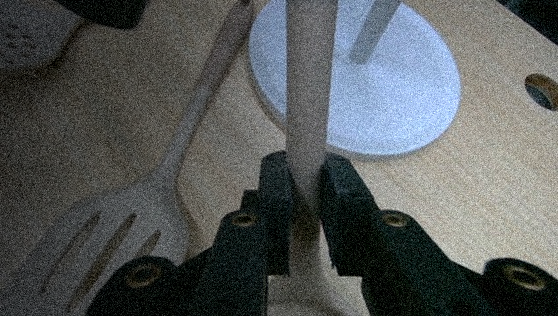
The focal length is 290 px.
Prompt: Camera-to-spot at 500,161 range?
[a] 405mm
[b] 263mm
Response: b

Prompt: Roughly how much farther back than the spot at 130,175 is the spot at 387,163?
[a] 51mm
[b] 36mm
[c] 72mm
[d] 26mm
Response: b

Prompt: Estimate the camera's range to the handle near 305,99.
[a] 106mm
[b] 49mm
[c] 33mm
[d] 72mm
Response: d

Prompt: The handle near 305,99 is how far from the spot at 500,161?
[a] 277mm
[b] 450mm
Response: a

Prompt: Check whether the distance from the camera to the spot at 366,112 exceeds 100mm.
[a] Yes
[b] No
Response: a

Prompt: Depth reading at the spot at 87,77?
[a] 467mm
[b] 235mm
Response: b

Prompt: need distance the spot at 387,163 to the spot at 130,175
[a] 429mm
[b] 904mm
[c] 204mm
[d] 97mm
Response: c

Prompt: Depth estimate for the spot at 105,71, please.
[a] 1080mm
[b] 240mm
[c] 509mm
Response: b

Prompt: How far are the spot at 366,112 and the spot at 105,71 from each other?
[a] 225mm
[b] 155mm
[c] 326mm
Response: a

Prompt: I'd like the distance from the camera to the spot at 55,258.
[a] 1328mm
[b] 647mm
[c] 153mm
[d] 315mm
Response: c

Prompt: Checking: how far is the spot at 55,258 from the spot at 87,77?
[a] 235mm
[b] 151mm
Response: b

